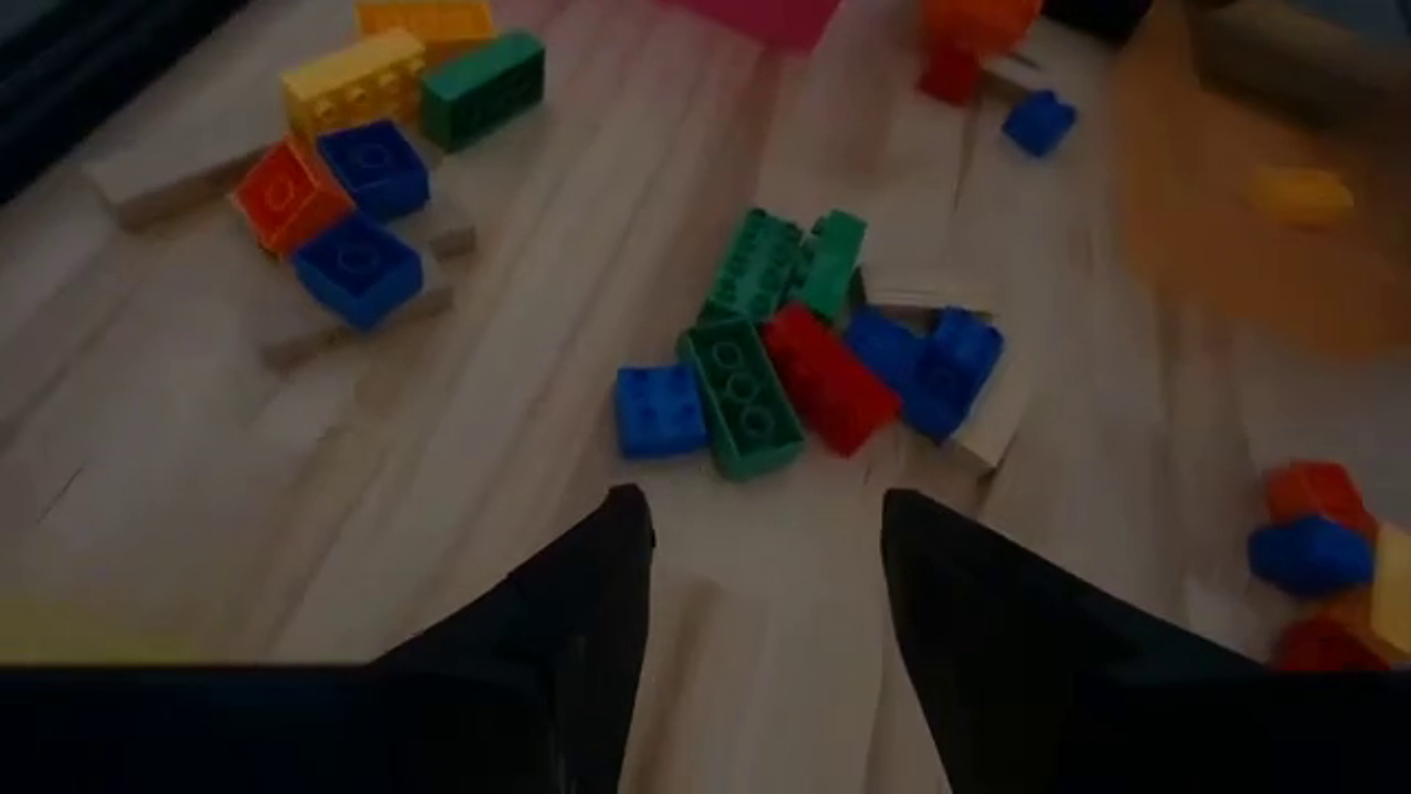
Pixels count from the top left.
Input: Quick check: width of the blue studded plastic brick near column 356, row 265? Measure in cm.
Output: I'd put it at 4 centimetres.
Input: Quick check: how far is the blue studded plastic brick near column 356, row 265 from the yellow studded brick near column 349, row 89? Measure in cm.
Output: roughly 10 centimetres
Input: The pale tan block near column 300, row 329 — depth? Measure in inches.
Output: Its depth is about 11 inches.
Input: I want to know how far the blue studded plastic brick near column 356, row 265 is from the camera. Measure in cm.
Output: It's roughly 26 centimetres from the lens.
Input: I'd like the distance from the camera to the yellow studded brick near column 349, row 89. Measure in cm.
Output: It's roughly 31 centimetres from the lens.
